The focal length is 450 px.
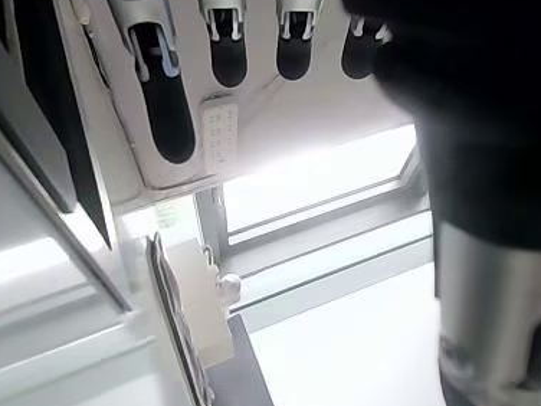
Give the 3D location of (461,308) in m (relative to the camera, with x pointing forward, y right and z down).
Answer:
(0.067, 0.029, 0.016)

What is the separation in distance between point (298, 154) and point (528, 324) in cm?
108.5

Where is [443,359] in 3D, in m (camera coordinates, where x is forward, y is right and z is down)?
(0.077, 0.030, 0.027)

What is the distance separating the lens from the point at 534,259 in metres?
0.056

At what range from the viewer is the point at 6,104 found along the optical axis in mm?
112

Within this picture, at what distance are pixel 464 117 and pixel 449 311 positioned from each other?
33 millimetres

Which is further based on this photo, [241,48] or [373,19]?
[241,48]

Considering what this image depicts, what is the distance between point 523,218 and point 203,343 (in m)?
1.041

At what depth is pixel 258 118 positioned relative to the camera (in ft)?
3.173

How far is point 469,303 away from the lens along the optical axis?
65 millimetres

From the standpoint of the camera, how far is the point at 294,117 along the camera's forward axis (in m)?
1.004

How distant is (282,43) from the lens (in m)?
0.174

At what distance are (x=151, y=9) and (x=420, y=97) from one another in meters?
0.092

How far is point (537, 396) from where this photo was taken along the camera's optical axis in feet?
0.232

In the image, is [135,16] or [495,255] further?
[135,16]

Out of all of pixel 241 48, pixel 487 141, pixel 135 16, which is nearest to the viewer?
pixel 487 141

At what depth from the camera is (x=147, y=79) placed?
13.9 centimetres

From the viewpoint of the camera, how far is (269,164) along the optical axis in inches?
44.43

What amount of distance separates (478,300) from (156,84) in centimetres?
11.2

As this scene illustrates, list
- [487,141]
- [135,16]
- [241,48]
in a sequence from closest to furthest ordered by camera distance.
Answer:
1. [487,141]
2. [135,16]
3. [241,48]

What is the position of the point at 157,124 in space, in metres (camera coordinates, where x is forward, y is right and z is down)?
(0.151, -0.038, -0.027)

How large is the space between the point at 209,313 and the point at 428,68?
1065 mm
